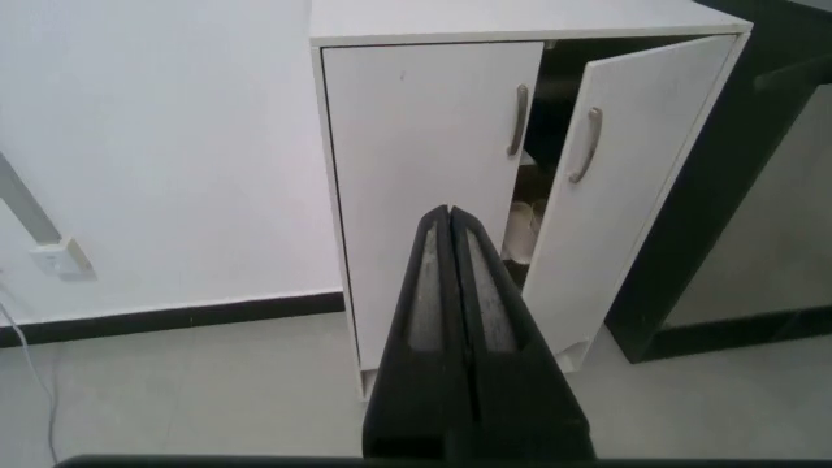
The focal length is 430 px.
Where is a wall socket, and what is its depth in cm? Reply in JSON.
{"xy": [59, 258], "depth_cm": 73.1}
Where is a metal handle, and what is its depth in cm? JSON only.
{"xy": [596, 116], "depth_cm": 43.3}
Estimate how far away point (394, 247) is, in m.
0.535
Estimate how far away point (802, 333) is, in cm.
97.5
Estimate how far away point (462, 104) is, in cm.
42.4
